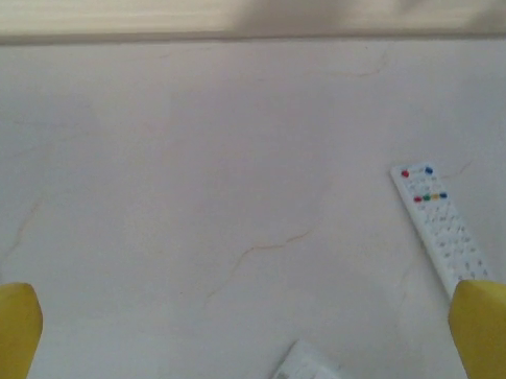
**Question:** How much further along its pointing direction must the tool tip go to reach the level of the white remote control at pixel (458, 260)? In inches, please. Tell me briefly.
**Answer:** 9.6 in along the approach axis.

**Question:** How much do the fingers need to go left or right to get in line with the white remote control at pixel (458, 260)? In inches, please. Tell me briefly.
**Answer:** Should be 8.3 in right.

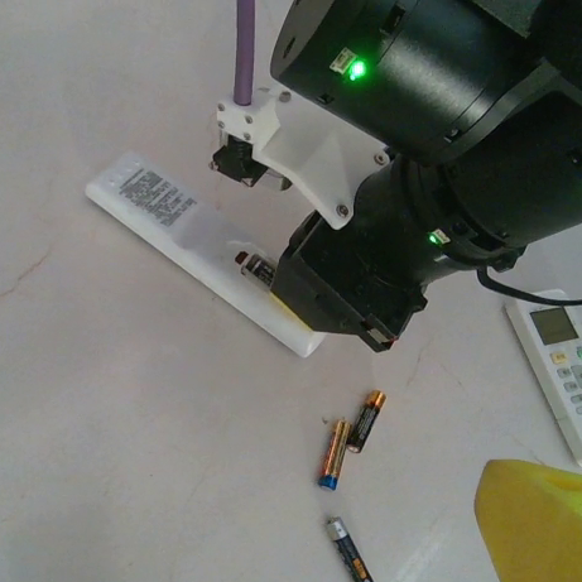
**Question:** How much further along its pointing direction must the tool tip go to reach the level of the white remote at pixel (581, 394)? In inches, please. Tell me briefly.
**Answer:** 8.8 in along the approach axis.

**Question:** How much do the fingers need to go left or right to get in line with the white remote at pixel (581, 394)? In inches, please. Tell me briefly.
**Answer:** Should be 10.1 in right.

